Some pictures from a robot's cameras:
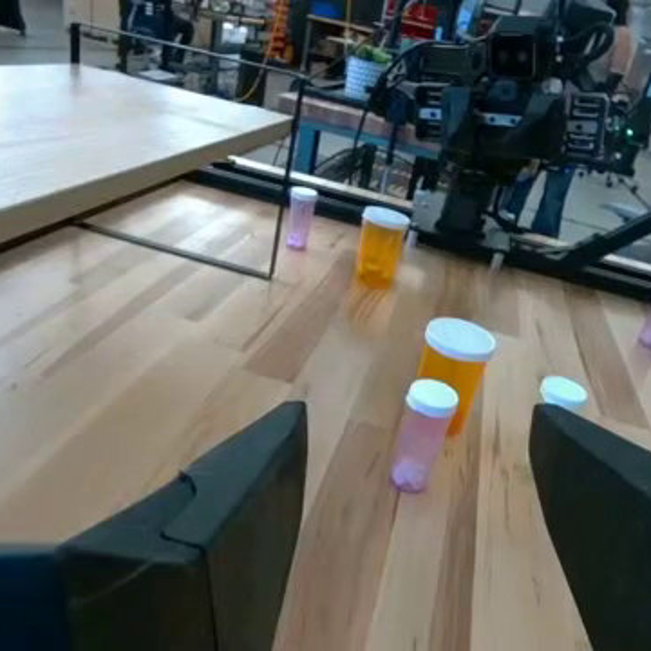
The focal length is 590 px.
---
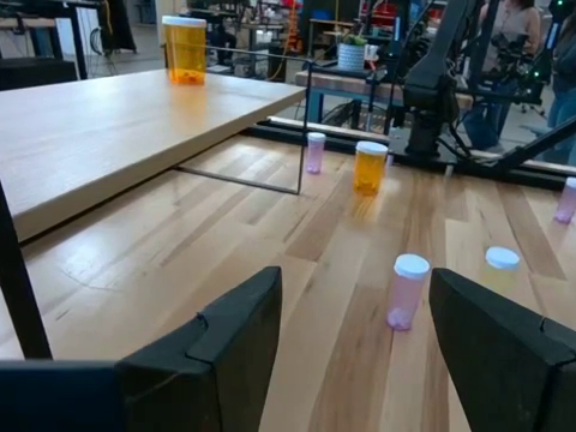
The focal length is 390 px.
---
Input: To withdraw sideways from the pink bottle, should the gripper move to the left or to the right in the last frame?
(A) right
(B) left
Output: B
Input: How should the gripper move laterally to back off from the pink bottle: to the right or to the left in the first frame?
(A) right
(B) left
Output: B
